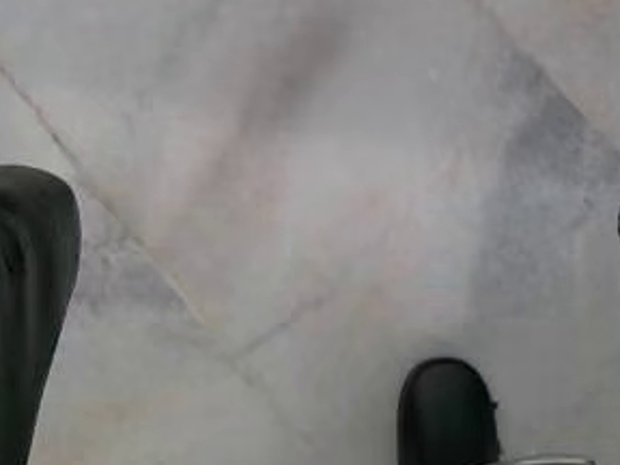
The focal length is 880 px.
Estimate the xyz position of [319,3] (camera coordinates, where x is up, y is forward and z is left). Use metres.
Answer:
(0.177, 0.667, -0.007)

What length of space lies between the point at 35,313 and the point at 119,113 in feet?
1.957

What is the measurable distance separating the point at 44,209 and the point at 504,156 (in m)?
0.589

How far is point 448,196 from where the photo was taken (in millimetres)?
649

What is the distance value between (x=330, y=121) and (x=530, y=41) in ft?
0.541

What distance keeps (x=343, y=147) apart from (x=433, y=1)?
13.5 centimetres

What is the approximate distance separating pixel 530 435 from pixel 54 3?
0.482m

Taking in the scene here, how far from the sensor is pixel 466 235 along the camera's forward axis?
64.6 cm

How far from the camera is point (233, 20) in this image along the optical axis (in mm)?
667

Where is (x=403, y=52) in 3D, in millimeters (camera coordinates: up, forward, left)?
(137, 661, -71)

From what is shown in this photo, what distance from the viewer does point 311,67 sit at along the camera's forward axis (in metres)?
0.661

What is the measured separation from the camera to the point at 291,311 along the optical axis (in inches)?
25.29

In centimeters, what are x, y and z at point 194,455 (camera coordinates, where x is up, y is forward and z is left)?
(-15.7, 63.4, 8.2)

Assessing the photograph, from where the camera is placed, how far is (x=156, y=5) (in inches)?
26.41

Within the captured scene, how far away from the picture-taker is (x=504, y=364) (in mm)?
635

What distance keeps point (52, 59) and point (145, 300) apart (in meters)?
0.202

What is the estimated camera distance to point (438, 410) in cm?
61.0

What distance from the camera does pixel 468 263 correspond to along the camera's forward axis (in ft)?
2.111
